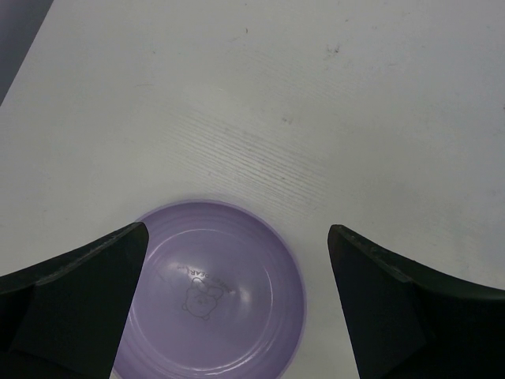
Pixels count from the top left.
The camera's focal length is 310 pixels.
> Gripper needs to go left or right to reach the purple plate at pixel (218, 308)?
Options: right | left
left
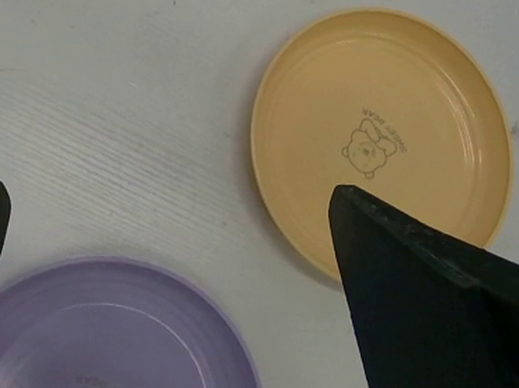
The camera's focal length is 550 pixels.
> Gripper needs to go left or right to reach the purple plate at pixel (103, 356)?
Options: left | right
left
